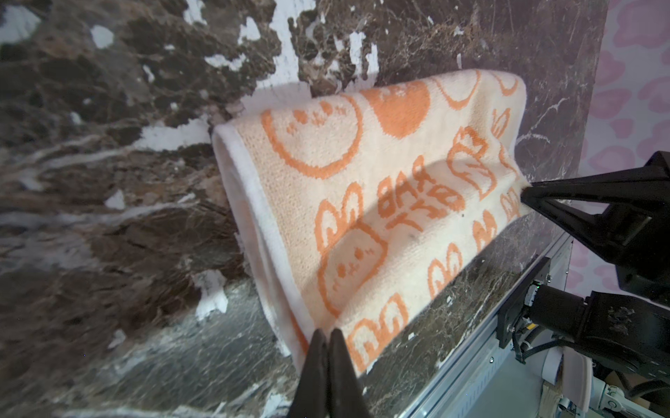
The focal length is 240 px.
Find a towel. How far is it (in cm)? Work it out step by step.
Position in the image: (373, 183)
Edge pixels: (363, 90), (417, 314)
Apparent size = √((417 - 363)² + (314 - 90)²) = 230 px
True size ≈ 11.4 cm
Depth = focal length × true size / apparent size = 240 × 11.4 / 230 = 11.9 cm
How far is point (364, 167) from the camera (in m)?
0.123
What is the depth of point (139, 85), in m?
0.085
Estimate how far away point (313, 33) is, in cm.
11.8
